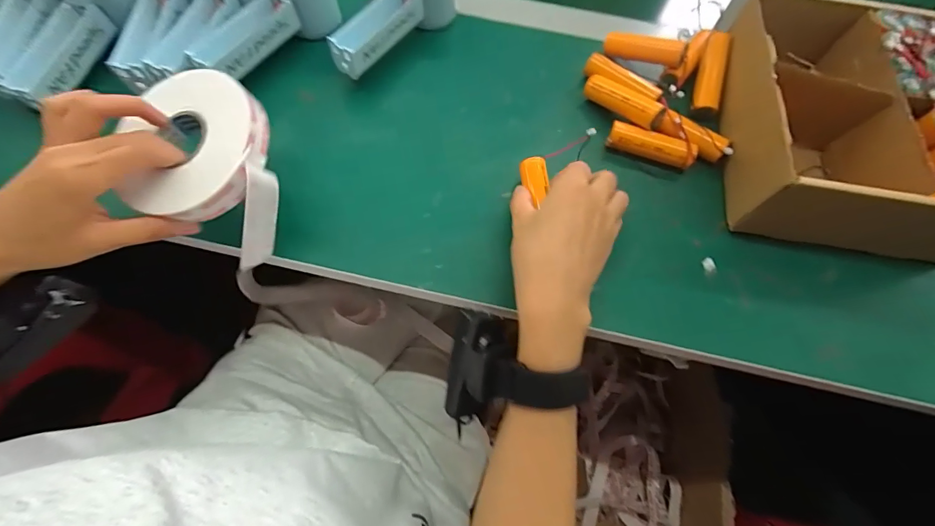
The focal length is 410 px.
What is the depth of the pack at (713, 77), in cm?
37.0
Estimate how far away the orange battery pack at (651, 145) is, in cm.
35.0
